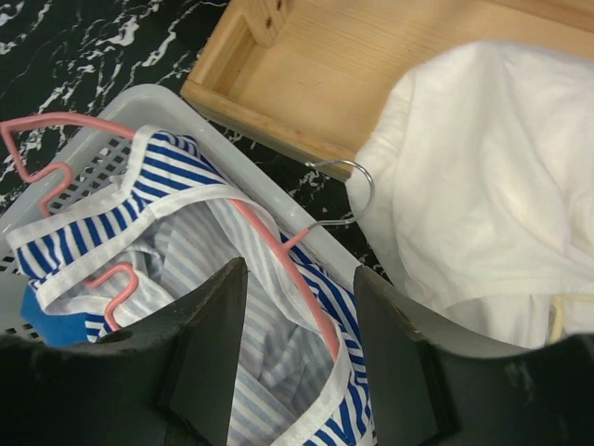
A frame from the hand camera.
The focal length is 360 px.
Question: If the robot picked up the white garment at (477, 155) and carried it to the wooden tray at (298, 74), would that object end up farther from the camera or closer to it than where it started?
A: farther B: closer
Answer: A

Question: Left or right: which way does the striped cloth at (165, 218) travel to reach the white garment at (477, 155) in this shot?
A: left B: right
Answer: B

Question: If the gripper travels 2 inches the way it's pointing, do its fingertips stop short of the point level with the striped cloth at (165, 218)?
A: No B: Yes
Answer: B

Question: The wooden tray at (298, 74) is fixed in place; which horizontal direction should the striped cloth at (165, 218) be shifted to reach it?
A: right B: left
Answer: A

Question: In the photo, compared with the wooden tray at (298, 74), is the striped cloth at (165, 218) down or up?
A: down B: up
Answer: A

